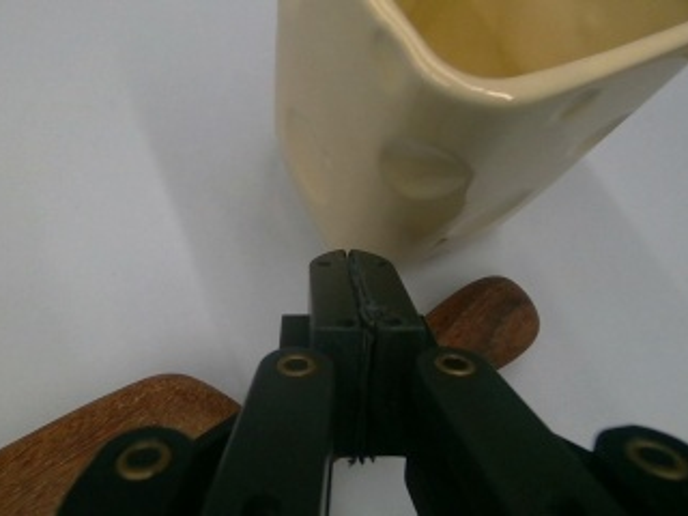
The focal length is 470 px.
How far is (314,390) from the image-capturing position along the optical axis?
6.4 centimetres

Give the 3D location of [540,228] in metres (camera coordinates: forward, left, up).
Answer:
(0.211, -0.085, 0.013)

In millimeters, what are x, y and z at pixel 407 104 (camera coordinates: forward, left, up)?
(94, -12, 31)

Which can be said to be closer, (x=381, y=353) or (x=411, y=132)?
(x=381, y=353)

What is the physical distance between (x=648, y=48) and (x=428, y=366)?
0.079 metres

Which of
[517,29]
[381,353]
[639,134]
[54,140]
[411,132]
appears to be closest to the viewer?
[381,353]

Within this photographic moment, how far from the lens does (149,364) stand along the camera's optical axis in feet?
0.532

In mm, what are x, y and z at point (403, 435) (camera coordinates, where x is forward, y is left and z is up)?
(78, -10, -29)

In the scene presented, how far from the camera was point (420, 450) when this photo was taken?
0.230 feet

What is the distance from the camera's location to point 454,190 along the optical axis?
116mm

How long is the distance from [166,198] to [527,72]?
13.9 cm

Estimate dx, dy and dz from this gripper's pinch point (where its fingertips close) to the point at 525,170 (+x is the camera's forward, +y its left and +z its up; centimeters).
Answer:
(1.4, -4.8, 2.9)

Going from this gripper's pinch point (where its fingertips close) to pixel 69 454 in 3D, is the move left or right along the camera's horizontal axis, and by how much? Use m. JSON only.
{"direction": "left", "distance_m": 0.071}

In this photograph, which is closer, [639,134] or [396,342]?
[396,342]

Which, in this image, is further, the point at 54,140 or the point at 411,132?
the point at 54,140

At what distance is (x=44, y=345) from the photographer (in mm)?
158

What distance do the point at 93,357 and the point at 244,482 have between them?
0.138 metres

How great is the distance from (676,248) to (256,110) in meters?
0.197

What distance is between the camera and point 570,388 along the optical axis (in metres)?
0.187

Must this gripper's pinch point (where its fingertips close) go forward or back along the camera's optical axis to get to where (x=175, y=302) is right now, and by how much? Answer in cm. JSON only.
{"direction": "forward", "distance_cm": 5.9}

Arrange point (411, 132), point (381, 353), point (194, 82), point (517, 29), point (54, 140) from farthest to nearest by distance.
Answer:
point (194, 82), point (54, 140), point (517, 29), point (411, 132), point (381, 353)

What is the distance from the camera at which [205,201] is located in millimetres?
188

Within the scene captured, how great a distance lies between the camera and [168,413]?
4.98 inches

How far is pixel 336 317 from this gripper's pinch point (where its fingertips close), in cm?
3.3

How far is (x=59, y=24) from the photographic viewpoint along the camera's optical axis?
0.207m

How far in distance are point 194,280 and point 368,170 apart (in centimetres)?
9.0

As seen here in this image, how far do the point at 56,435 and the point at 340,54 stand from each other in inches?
4.75
